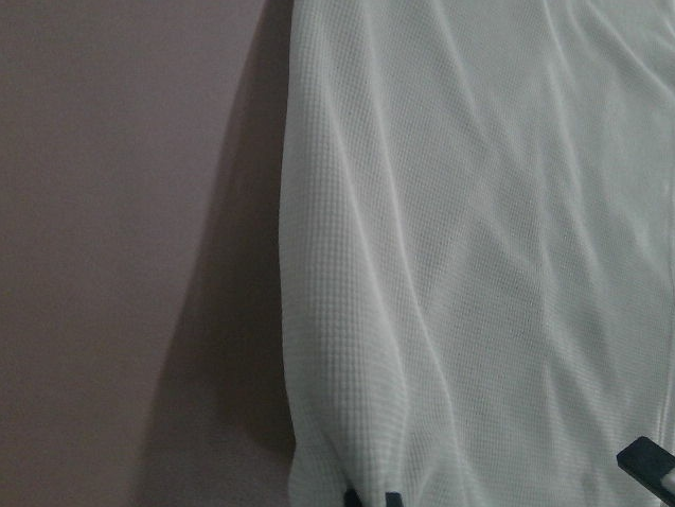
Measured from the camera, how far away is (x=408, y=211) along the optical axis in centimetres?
23.0

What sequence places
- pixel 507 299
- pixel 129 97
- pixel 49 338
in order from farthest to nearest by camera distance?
pixel 507 299 > pixel 129 97 > pixel 49 338

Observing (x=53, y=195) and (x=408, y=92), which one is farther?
(x=408, y=92)

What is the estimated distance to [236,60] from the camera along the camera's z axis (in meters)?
0.198

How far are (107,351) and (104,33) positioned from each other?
11.0 centimetres

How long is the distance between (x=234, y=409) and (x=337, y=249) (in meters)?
0.072

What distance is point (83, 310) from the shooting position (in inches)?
6.31

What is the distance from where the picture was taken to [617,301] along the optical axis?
311 mm

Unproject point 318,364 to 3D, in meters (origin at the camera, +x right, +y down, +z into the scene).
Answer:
(-0.006, 0.034, 0.151)

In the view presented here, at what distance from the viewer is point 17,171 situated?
0.508ft

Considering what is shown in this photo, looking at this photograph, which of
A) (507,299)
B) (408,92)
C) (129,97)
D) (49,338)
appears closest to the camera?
(49,338)

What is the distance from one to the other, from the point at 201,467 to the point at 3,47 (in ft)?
0.505

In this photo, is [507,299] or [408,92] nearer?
[408,92]

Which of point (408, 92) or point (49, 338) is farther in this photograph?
point (408, 92)

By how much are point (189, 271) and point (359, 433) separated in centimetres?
8.4

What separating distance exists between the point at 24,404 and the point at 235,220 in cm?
9.1

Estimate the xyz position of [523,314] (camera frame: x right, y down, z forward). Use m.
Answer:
(0.101, 0.033, 0.266)

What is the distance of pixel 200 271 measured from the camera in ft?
0.594

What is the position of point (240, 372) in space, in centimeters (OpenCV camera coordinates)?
(-3.6, 4.5, 18.4)

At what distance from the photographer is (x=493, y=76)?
0.274 metres

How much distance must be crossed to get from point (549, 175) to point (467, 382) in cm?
13.5

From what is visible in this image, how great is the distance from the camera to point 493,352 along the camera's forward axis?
0.251 metres

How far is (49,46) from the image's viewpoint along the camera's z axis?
0.536ft
